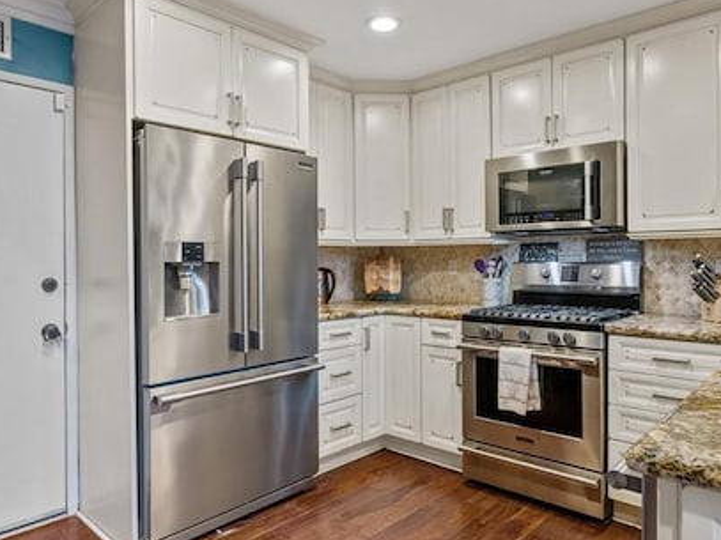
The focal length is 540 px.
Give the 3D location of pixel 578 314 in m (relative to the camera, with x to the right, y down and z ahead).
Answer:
(1.12, 0.22, 2.73)

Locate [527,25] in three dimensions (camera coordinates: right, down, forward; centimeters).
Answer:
(86, -127, 273)

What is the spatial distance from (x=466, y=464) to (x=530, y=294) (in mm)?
1072

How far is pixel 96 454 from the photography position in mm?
2542

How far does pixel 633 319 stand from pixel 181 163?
2231 millimetres

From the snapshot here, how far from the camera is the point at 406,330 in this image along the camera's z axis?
3.32m

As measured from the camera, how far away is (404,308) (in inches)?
132

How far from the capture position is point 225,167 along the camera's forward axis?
2.44 meters

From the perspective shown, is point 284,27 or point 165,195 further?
point 284,27

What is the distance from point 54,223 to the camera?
2597 mm

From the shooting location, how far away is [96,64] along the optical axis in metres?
2.43

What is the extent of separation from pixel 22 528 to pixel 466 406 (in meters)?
2.18

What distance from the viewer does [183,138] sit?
2.30m

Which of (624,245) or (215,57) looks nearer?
(215,57)

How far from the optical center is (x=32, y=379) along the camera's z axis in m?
2.57

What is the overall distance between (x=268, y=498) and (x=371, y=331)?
110 centimetres

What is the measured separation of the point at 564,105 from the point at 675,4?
0.67 m

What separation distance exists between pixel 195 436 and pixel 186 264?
739mm

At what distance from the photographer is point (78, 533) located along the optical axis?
252 cm

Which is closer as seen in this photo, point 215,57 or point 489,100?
point 215,57

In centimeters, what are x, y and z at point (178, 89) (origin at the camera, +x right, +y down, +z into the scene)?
(-78, -78, 234)
